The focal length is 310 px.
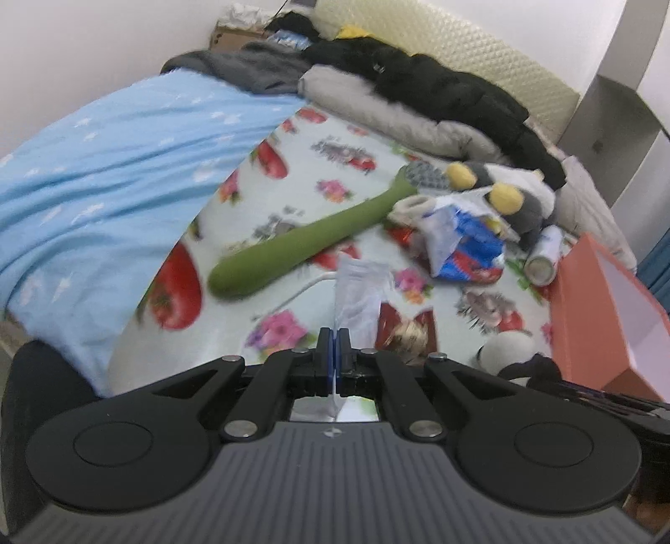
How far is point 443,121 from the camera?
0.70 meters

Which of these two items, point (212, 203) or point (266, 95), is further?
point (266, 95)

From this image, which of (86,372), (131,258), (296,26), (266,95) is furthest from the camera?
(296,26)

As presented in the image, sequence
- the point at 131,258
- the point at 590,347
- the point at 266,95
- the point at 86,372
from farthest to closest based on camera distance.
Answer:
1. the point at 266,95
2. the point at 590,347
3. the point at 131,258
4. the point at 86,372

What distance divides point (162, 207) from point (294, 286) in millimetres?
174

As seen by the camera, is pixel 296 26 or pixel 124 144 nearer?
pixel 124 144

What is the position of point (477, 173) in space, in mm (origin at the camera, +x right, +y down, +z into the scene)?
(254, -160, 497)

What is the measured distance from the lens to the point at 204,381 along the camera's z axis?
80 millimetres

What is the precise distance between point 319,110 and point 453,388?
2.312ft

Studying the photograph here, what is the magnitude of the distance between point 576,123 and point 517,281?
201.1 cm

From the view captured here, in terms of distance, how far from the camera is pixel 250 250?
0.910 feet

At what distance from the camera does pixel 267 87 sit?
0.66 metres

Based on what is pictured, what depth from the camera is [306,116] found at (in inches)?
23.66

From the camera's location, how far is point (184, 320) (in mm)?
220

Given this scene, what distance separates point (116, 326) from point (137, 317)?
0.232 feet

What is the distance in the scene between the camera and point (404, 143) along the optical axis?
2.224 ft

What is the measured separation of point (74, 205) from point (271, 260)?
0.25 m

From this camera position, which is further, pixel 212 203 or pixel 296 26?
pixel 296 26

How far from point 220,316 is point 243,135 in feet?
1.11

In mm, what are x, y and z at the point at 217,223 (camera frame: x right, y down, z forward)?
(-112, -38, 285)

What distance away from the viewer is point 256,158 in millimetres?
382

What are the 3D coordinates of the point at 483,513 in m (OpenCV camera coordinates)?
(0.023, 0.039, 0.033)

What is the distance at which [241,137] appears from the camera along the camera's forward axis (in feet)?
1.51
